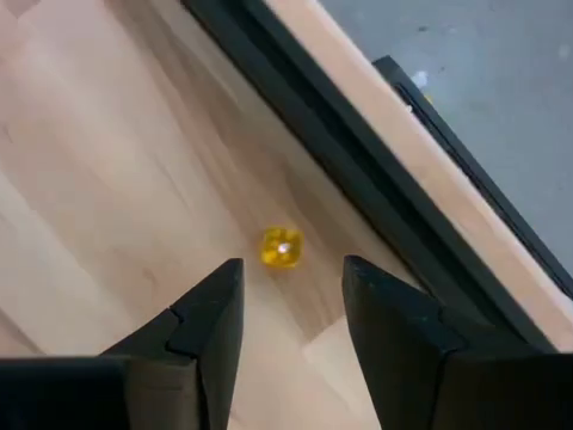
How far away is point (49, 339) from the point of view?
0.474ft

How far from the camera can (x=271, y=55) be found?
0.133 metres

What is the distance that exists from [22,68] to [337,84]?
120 mm

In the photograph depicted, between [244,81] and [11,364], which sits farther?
[244,81]

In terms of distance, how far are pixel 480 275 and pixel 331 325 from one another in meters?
0.057

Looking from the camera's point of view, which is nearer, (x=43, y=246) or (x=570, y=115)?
(x=43, y=246)

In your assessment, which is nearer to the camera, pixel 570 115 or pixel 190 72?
pixel 190 72

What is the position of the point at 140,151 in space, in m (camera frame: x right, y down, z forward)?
(-0.056, -0.025, 0.146)

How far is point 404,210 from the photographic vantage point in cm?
13.7

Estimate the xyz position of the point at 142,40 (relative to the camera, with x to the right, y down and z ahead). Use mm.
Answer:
(-55, -67, 145)

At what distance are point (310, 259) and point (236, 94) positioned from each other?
0.229 feet

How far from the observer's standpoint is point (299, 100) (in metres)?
0.134

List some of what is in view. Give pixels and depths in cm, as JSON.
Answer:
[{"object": "tiny yellow die", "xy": [282, 249], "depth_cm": 14.7}]

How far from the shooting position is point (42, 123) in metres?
0.142

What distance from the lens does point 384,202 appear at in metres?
0.136

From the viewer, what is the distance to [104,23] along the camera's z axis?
14.3cm

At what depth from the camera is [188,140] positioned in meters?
0.147

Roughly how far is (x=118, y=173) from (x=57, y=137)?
0.027 metres
